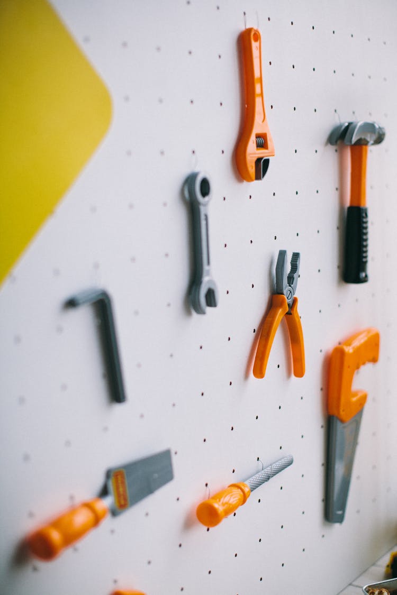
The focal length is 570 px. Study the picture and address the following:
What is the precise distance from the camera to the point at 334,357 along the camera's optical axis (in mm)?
962

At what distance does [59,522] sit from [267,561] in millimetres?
444

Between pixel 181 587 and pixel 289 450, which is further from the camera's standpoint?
pixel 289 450

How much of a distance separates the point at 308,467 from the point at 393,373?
0.34 m

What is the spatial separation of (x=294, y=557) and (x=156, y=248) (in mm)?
599

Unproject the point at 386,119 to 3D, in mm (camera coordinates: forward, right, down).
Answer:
(1058, 346, -328)

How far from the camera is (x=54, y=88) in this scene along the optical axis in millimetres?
534

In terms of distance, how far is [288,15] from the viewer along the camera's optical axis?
2.63 feet

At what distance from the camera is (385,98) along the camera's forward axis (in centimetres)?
105

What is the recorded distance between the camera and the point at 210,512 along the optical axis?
0.71 meters

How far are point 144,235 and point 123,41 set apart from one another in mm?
200

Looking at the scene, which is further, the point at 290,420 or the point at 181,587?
the point at 290,420

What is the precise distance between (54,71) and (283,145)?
382mm

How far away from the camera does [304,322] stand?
0.90 metres

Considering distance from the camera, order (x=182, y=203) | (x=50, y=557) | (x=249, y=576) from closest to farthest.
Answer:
(x=50, y=557)
(x=182, y=203)
(x=249, y=576)

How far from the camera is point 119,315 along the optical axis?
2.02 ft

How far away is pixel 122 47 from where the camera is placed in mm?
586

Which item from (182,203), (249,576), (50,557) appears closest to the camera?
(50,557)

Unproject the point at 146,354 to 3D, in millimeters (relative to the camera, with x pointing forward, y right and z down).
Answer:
(650, -59, 65)

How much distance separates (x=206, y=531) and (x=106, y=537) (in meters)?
0.18

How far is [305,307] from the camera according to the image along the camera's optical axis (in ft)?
2.95

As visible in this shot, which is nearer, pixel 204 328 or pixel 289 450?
pixel 204 328

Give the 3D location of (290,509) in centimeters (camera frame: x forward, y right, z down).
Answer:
(92, 15, 34)
